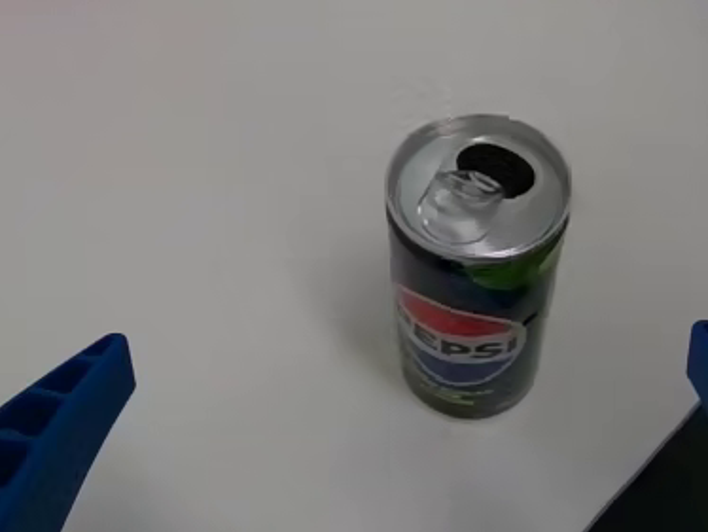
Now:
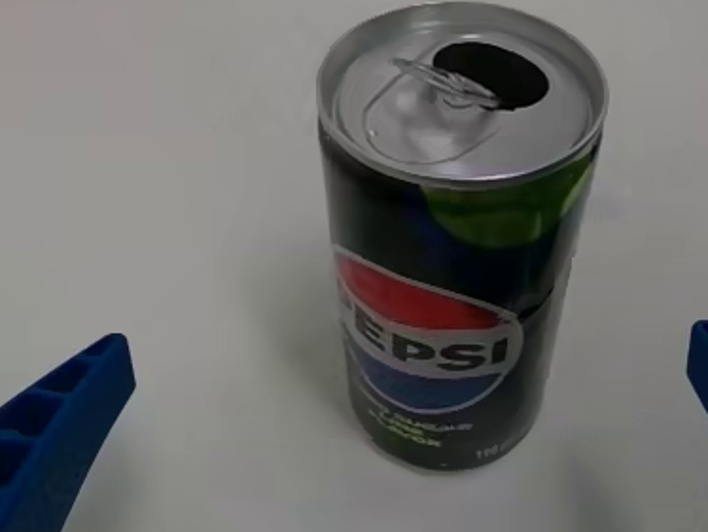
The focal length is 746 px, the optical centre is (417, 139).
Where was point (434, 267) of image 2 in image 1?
[469, 302]
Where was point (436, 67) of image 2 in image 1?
[460, 169]
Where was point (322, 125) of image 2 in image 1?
[390, 214]
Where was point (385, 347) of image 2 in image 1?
[436, 348]
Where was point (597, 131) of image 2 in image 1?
[567, 211]
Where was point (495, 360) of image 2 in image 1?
[509, 349]
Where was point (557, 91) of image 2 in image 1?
[540, 180]
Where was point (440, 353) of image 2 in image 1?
[473, 349]
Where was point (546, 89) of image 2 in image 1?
[533, 180]
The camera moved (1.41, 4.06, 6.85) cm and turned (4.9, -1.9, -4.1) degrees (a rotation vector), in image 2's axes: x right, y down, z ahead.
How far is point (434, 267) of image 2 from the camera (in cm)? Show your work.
Match in image 1: (469, 302)
Lens distortion: small
Without the rotation = (469, 302) rotated by (-4.9, 1.9, 4.1) degrees = (481, 375)
Disparity in y = 375 - 267 = 108 px
Pixels from centre = 375 - 139 = 236 px
Depth = (focal length * move down - pixels from centre * move ahead) / disparity = (746 * 4.06 - 236 * 6.85) / 108 = (3028.76 - 1616.6) / 108 = 1412.16 / 108 = 13.1 cm
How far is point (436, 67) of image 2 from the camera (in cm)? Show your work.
Match in image 1: (460, 169)
Lens distortion: small
Without the rotation = (460, 169) rotated by (-4.9, 1.9, 4.1) degrees = (481, 237)
Disparity in y = 237 - 67 = 170 px
Pixels from centre = 237 - 139 = 98 px
Depth = (focal length * move down - pixels from centre * move ahead) / disparity = (746 * 4.06 - 98 * 6.85) / 170 = (3028.76 - 671.3) / 170 = 2357.46 / 170 = 13.9 cm
